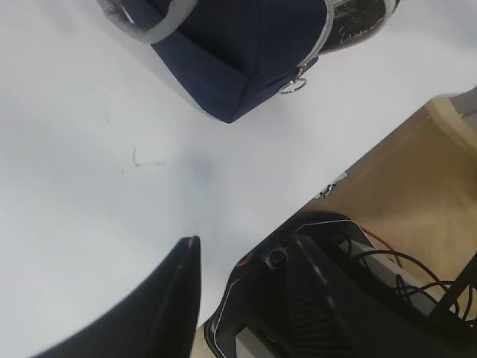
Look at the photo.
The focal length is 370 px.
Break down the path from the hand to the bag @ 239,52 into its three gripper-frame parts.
Left: 0.3 centimeters, up: 5.5 centimeters, forward: 17.2 centimeters.
